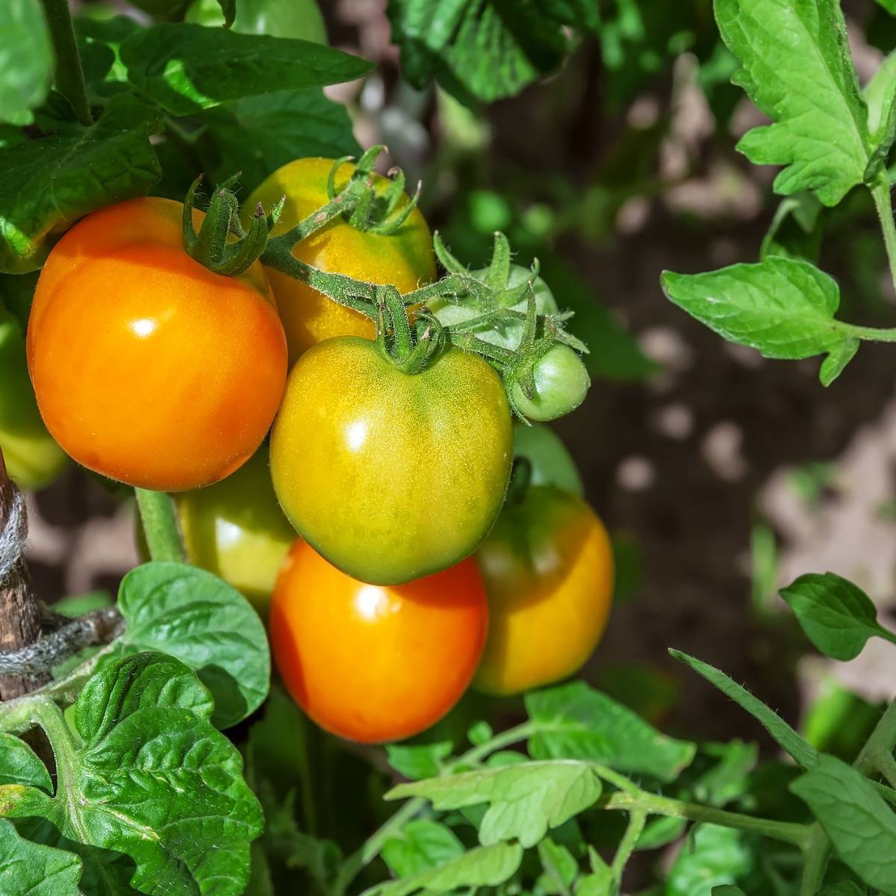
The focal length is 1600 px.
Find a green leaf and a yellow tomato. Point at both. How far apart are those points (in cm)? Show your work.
Green leaf: pixel (227, 64), depth ~ 37.9 cm
Yellow tomato: pixel (337, 254), depth ~ 38.3 cm
Offset in the image plane ~ 5.1 cm
Depth offset = 38.3 - 37.9 = 0.4 cm
Total distance = sqrt(offset in the image plane**2 + depth offset**2) = sqrt(5.1**2 + 0.4**2) = 5.1 cm
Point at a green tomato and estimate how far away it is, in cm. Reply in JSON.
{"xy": [390, 458], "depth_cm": 35.1}
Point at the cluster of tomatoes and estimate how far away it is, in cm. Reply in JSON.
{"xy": [327, 458], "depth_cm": 35.5}
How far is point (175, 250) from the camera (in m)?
0.35
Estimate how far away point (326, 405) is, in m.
0.35
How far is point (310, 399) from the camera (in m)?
0.36
